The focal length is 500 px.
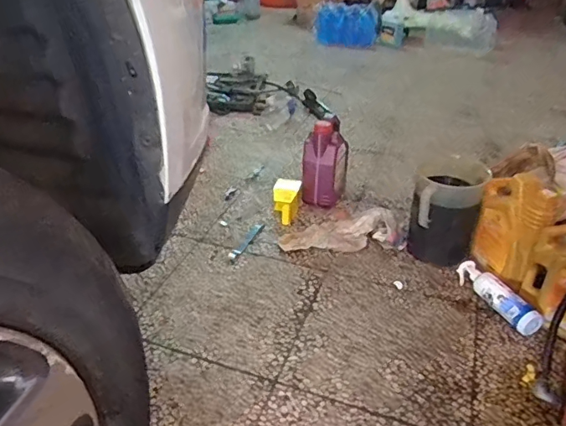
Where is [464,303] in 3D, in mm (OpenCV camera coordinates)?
(451, 224, 1239)

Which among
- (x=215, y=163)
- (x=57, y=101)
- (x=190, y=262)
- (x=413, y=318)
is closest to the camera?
(x=57, y=101)

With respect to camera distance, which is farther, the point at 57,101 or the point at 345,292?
the point at 345,292

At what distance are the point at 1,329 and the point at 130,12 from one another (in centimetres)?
24.8

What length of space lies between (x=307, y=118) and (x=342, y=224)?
2.685 ft

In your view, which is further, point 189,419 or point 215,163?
point 215,163

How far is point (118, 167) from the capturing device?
21.04 inches

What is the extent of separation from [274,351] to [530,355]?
22.45 inches

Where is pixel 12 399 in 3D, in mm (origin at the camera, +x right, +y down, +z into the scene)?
(-202, 139, 371)

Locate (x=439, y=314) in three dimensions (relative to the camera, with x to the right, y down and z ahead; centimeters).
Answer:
(38.1, 24.7, 120.7)

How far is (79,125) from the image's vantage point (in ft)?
1.736

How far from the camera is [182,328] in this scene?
1140mm

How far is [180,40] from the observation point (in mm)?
567

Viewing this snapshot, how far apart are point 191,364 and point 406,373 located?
0.457m

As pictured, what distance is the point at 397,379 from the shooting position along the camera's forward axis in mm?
1043

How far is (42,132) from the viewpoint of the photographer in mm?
549

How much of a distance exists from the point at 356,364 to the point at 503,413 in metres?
0.300

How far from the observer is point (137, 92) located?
1.455ft

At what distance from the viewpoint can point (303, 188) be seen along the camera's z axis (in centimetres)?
156.1

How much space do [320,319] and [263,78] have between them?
1.537 metres

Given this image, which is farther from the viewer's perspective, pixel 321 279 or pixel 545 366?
pixel 321 279

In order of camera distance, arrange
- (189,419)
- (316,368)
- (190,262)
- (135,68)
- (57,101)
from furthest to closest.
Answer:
(190,262) → (316,368) → (189,419) → (57,101) → (135,68)

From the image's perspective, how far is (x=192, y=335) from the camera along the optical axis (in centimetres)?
112.5
